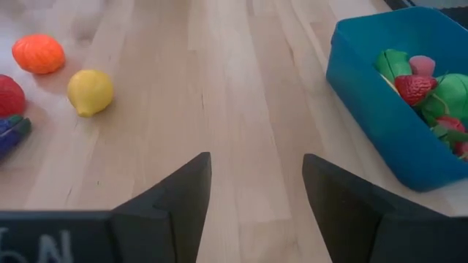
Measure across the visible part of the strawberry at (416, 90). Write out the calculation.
Real size ≈ 2.8 cm
Endpoints: (416, 75), (416, 103)
Size in pixels = 103 − 75 = 28 px
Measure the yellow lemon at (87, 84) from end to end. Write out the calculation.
Real size ≈ 4.7 cm
Endpoints: (79, 70), (101, 110)
Size in pixels = √((101 − 79)² + (110 − 70)²) = 46 px
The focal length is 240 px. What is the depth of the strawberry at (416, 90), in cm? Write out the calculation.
Depth = focal length × real size ÷ size in pixels = 240 × 2.8 ÷ 28 = 24.0 cm
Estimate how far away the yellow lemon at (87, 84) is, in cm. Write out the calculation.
Depth = focal length × real size ÷ size in pixels = 240 × 4.7 ÷ 46 = 24.5 cm
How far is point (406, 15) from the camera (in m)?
0.279
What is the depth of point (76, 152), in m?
0.245
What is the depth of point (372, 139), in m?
0.247
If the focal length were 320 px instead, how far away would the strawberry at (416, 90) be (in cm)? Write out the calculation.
Depth = focal length × real size ÷ size in pixels = 320 × 2.8 ÷ 28 = 32.0 cm
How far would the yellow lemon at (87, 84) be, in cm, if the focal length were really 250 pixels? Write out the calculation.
Depth = focal length × real size ÷ size in pixels = 250 × 4.7 ÷ 46 = 25.5 cm
